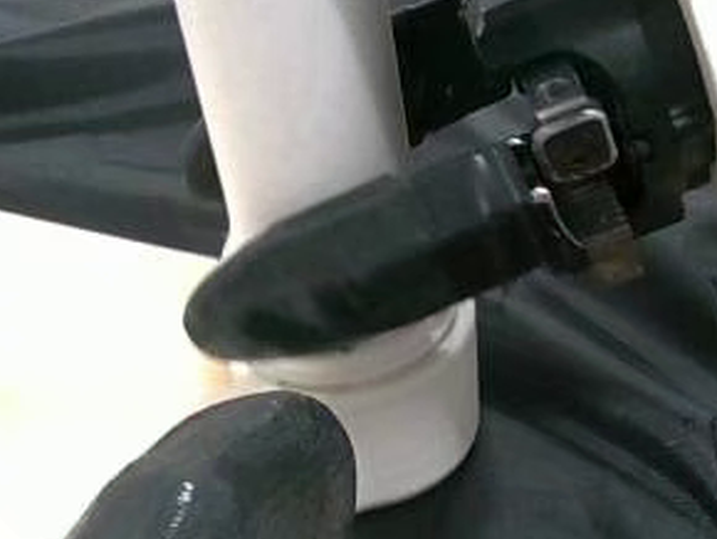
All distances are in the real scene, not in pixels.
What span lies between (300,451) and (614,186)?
0.102 m

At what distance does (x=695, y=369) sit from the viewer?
9.37 inches

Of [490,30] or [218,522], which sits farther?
[490,30]

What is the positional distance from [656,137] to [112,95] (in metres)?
0.243

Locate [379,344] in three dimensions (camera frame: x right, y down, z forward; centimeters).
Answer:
(0.4, 1.4, 18.7)

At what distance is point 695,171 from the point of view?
0.176 m

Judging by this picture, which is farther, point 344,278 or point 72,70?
point 72,70

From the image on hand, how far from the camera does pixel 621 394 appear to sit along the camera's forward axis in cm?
23.3

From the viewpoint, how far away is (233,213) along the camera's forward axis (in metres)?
0.191

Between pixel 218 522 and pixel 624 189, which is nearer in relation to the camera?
pixel 218 522

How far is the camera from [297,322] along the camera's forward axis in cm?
17.8

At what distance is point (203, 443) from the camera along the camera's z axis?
8.3 centimetres

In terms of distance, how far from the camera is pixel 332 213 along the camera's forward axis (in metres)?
0.174

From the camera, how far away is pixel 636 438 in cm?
22.1

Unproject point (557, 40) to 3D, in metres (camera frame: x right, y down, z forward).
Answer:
(0.034, -0.039, 0.173)

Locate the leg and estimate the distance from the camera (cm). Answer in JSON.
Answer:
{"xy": [285, 82], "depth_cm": 17.4}

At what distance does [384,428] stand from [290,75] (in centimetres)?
7.0

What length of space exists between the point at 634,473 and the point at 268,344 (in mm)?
88
